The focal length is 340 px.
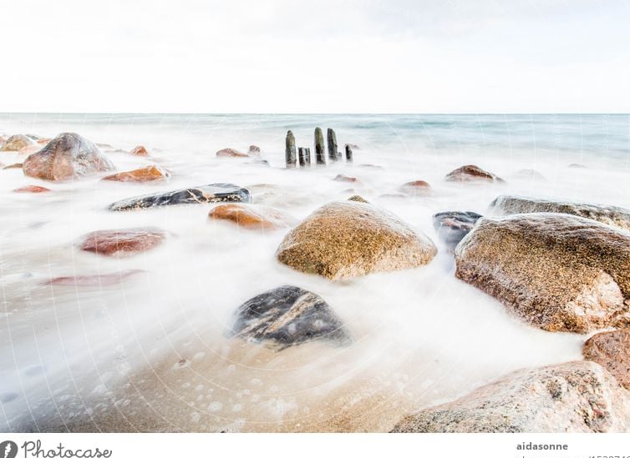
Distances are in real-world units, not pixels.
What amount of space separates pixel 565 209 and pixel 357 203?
187 cm

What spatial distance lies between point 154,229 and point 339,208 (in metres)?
1.90

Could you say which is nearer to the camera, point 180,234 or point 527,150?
point 180,234

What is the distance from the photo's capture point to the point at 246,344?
6.36ft

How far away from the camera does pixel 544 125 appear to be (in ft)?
33.2

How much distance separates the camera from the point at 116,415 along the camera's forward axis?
1.60 metres

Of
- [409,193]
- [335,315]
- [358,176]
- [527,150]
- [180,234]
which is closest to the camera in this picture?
[335,315]

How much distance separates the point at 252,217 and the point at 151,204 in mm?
1454

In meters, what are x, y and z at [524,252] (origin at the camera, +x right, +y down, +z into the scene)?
(1.48, 0.17, 2.37)

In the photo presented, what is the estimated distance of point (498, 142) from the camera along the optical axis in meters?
8.94

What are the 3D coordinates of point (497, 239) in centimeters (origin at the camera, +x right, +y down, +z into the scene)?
(138, 8, 254)

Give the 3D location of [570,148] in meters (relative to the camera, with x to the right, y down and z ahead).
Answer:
(5.88, -1.85, 7.76)

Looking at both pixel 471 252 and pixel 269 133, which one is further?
pixel 269 133

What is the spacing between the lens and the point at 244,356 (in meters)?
1.88

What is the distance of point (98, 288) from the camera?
2483 mm

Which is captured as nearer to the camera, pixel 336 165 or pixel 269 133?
pixel 336 165

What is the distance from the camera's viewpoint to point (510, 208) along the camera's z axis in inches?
144

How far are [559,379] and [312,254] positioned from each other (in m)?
1.72

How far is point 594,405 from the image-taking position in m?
1.45

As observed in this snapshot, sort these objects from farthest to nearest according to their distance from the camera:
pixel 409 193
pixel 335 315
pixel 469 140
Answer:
pixel 469 140, pixel 409 193, pixel 335 315

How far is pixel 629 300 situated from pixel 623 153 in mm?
6578

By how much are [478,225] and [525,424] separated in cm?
170

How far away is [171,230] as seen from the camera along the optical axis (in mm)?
3459
